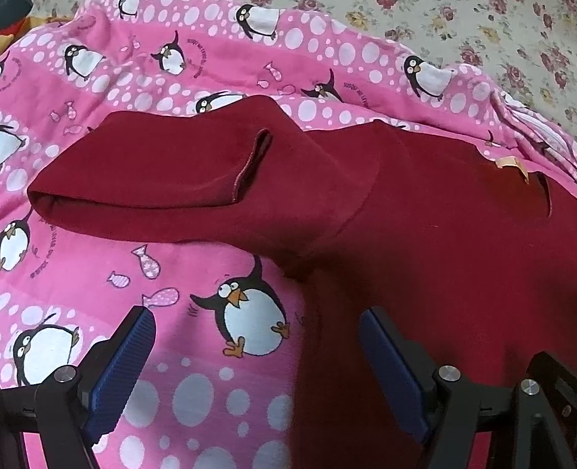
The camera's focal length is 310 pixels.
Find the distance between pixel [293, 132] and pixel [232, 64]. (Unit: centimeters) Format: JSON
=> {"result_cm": 17}
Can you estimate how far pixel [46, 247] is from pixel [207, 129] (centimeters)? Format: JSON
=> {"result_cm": 15}
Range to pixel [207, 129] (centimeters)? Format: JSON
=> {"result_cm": 20}
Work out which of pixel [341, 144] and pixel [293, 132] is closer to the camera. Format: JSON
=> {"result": "pixel [293, 132]"}
